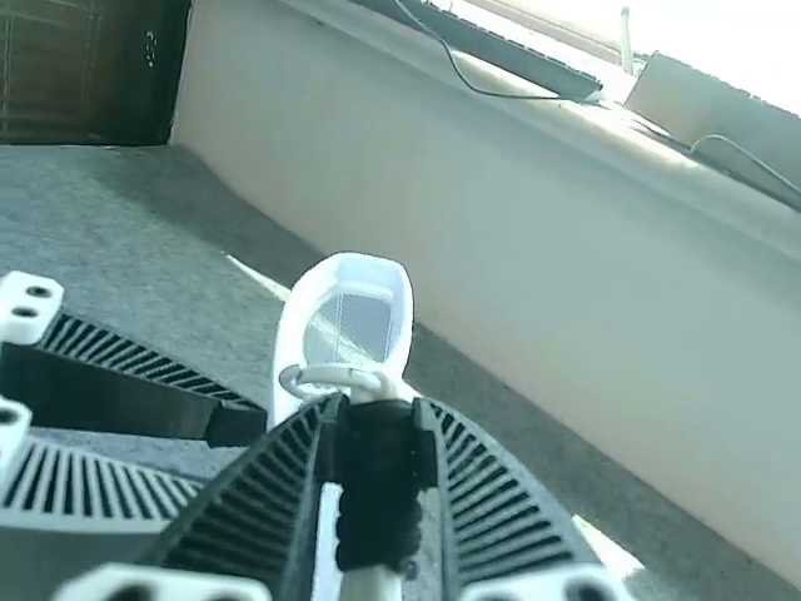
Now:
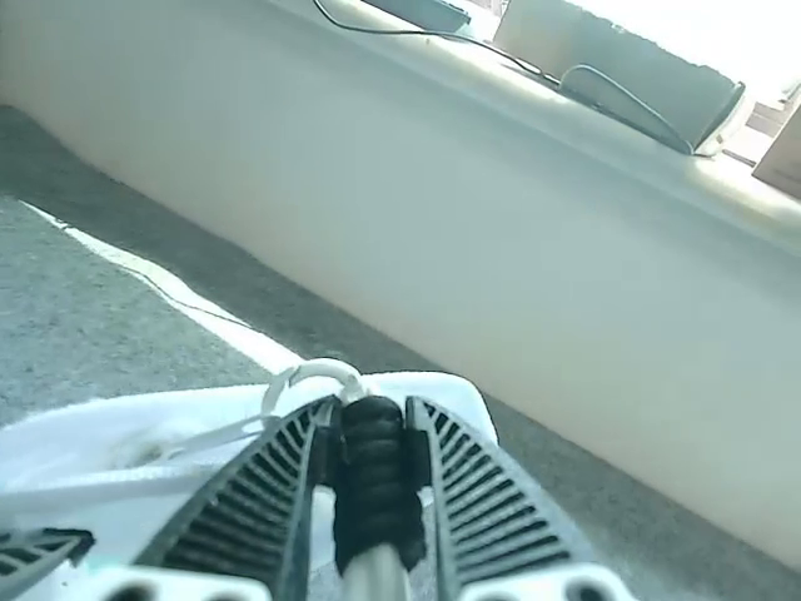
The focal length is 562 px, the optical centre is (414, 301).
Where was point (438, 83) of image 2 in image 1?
[566, 143]
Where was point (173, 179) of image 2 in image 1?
[314, 218]
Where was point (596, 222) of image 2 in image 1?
[721, 285]
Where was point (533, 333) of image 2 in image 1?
[645, 392]
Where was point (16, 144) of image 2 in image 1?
[188, 180]
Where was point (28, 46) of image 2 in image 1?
[206, 98]
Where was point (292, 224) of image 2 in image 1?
[414, 265]
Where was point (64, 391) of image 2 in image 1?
hidden
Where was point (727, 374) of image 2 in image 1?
out of view
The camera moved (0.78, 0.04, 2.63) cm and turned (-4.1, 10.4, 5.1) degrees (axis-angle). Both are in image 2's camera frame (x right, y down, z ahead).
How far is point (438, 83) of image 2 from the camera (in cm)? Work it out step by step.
Same point in image 1: (566, 143)
Lens distortion: small
Without the rotation = (566, 143) rotated by (4.1, -10.4, -5.1) degrees = (447, 96)
Parallax in y = 96 − 83 = 13 px
Pixels from centre = 96 − 301 = -205 px
Depth = (focal length × move down − pixels from centre × move ahead) ÷ parallax = (562 × 0.04 − (-205) × 2.63) ÷ 13 = (22.48 − (-539.15)) ÷ 13 = 561.63 ÷ 13 = 43.2 cm
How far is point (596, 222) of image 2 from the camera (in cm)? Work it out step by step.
Same point in image 1: (721, 285)
Lens distortion: small
Without the rotation = (721, 285) rotated by (4.1, -10.4, -5.1) degrees = (597, 226)
Parallax in y = 226 − 222 = 4 px, too small to triangulate
Depth ≈ 44.9 cm
